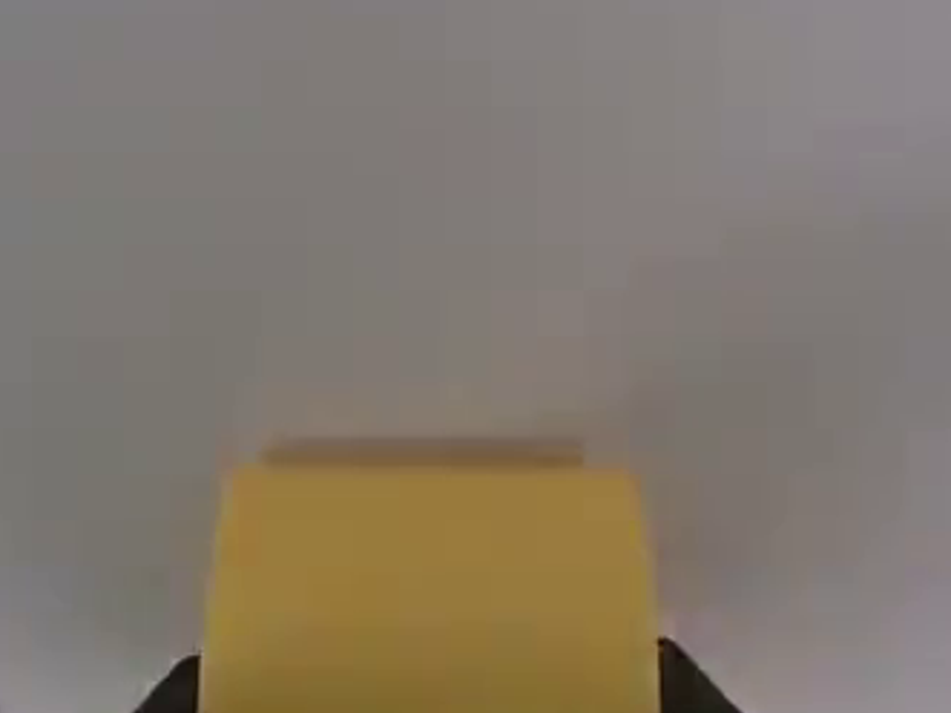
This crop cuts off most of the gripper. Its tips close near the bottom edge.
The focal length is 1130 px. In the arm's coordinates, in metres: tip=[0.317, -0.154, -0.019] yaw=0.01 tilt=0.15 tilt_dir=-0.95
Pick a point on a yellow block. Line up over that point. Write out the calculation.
Yellow block: at (429, 608)
Spot straight below the gripper: (429, 708)
Error right in the image ≈ -0.001 m
Error up in the image ≈ 0.020 m
Image right, in the arm's axes = (cos(yaw), sin(yaw)) = (cos(0.01), sin(0.01)) = (1.000, 0.010)
Image up, in the arm's axes = (-sin(yaw), cos(yaw)) = (-0.010, 1.000)
Move = error right × image right + error up × image up = -0.001 × (1.000, 0.010) + 0.020 × (-0.010, 1.000) = (-0.001, 0.020) m
New position = tip + move = (0.317, -0.154) + (-0.001, 0.020) = (0.316, -0.134) m
Distance to move = √((-0.001)² + 0.020²) = 0.02002 m
Lined up to begin with (within 0.02 m)? 0.02002 ≥ 0.02, so no
